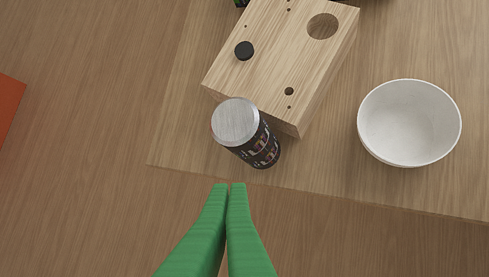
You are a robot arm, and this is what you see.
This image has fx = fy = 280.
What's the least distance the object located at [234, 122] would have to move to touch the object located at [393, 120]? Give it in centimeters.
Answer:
9.8 centimeters
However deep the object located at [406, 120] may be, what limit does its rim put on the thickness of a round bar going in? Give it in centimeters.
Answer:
10.1 centimeters
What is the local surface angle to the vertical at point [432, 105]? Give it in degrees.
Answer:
24 degrees
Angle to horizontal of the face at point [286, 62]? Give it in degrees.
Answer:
0 degrees
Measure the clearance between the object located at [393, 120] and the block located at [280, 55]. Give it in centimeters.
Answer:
5.2 centimeters
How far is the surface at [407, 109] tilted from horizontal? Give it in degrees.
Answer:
0 degrees
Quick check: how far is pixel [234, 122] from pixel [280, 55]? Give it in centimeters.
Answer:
14.2 centimeters
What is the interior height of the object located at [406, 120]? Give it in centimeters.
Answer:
4.0 centimeters
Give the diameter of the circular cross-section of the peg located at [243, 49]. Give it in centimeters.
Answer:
2.7 centimeters
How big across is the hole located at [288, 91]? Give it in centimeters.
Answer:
1.2 centimeters
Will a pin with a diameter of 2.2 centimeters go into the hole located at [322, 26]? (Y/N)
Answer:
Y
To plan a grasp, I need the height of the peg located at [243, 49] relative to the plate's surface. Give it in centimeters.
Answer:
0.7 centimeters
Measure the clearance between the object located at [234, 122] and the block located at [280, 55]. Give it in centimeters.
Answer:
1.2 centimeters
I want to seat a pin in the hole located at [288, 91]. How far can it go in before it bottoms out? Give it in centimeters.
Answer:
2.0 centimeters
